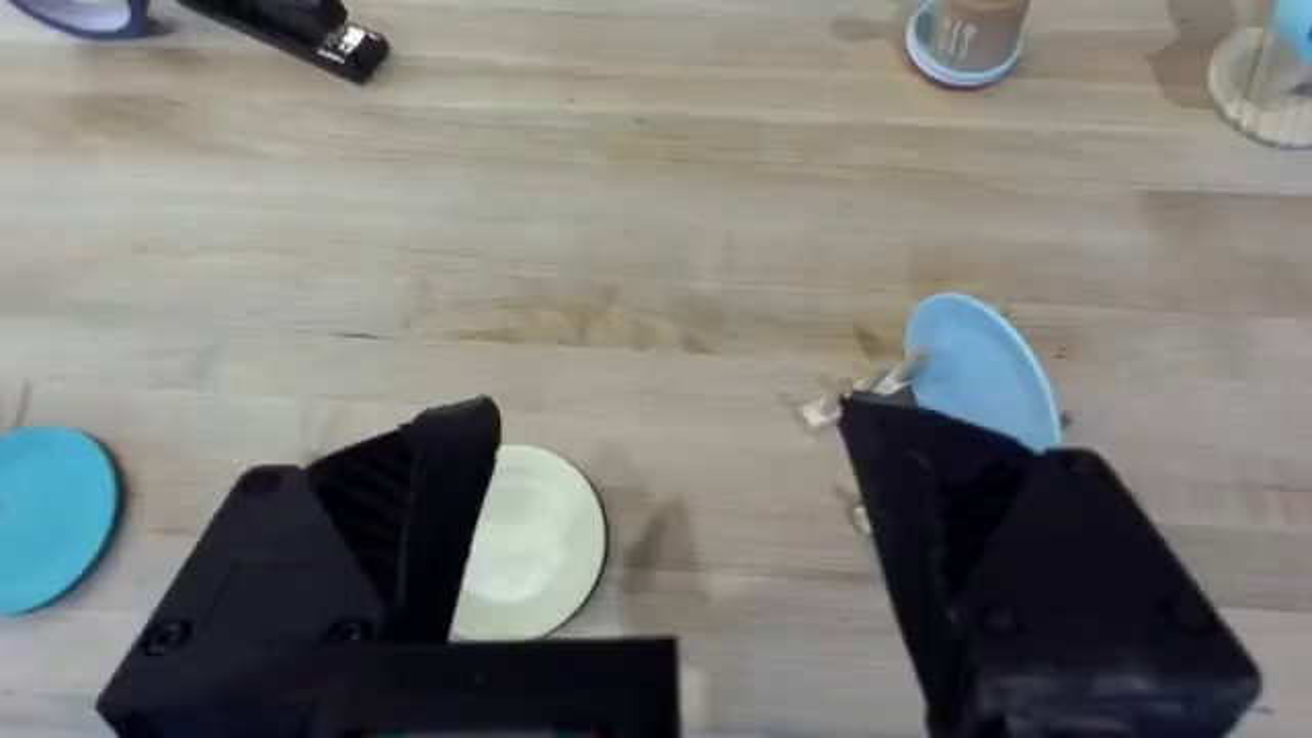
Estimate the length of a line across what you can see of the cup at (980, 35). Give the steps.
Real size ≈ 5.7 cm
Opposite edges: (931, 35), (1019, 35)
Size in the image = 1019 − 931 = 88 px
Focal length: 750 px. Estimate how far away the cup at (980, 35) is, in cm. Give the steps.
Depth = focal length × real size ÷ size in the image = 750 × 5.7 ÷ 88 = 48.6 cm
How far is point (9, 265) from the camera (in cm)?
52.4
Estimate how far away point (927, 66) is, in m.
0.54
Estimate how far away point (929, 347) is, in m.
0.42
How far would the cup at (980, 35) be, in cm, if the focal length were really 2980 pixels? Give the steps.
Depth = focal length × real size ÷ size in the image = 2980 × 5.7 ÷ 88 = 193.0 cm
